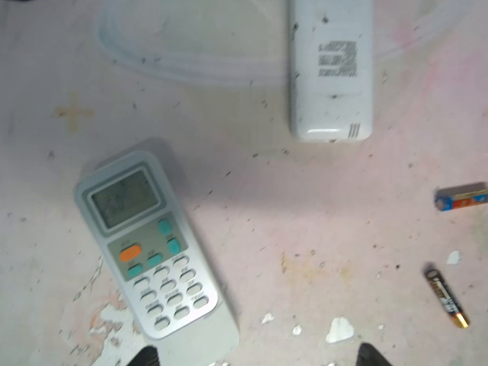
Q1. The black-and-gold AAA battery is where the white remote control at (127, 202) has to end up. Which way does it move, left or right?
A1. right

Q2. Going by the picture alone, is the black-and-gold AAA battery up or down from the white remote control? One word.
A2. down

